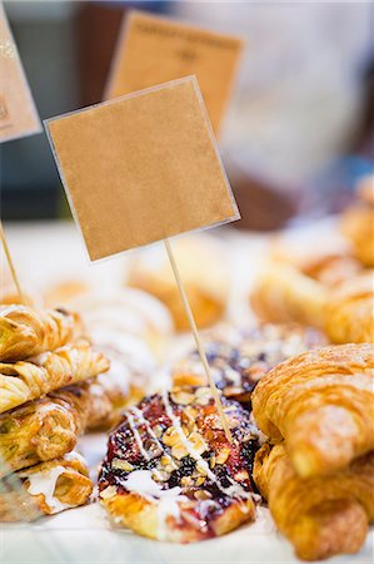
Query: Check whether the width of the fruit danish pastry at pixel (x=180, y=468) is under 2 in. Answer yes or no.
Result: No
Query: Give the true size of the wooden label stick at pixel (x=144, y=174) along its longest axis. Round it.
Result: 8 in
